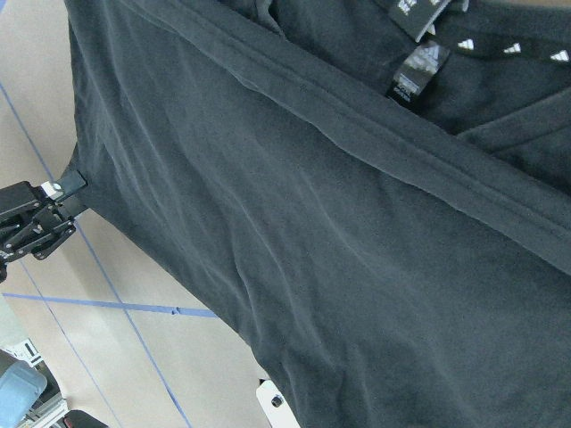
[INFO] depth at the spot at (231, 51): 26.3 cm.
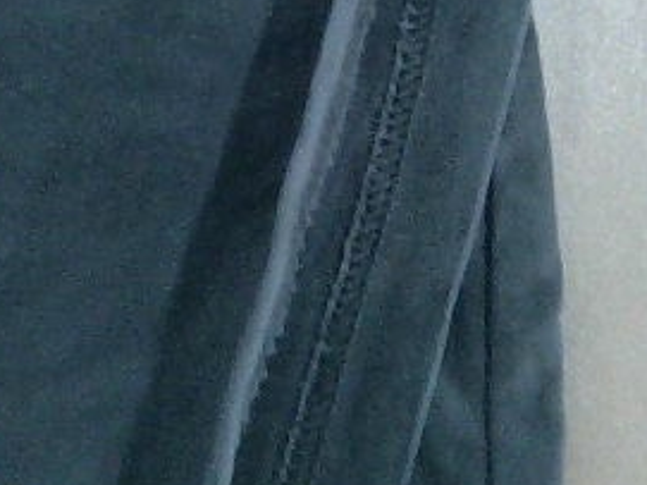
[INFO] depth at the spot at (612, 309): 20.7 cm.
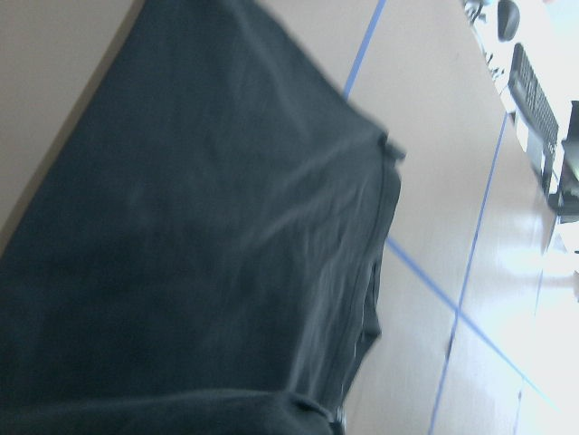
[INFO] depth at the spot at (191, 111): 31.3 cm.
